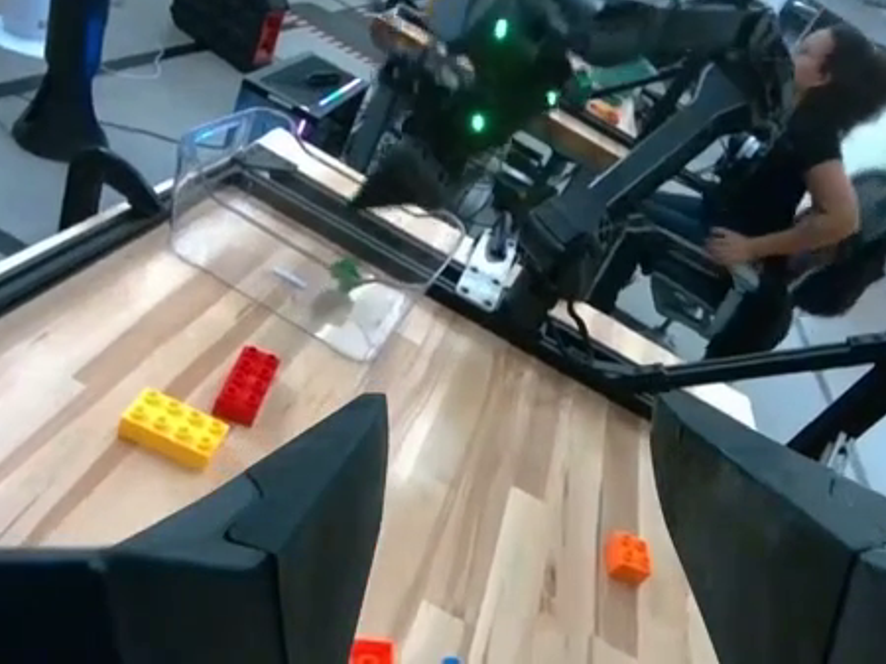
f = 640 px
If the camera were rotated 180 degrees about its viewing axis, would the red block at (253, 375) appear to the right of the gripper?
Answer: yes
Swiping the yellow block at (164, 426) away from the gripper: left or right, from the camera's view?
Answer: left
